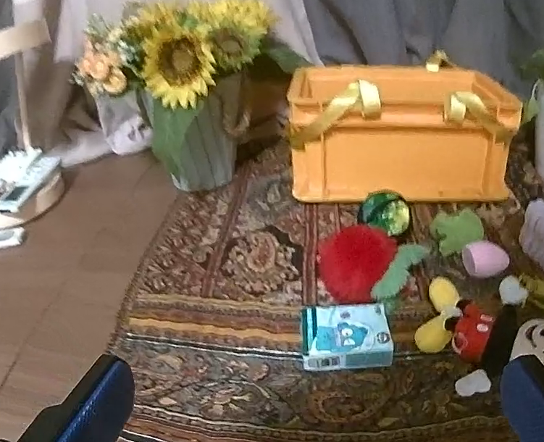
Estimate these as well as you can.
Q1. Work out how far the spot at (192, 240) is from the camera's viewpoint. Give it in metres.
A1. about 0.532 m

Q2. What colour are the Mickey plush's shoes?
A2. Yellow

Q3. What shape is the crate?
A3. The crate is a rectangular box with an open top.

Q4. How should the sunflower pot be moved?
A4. Grip it by the pot and keep it upright, so the flowers aren't crushed.

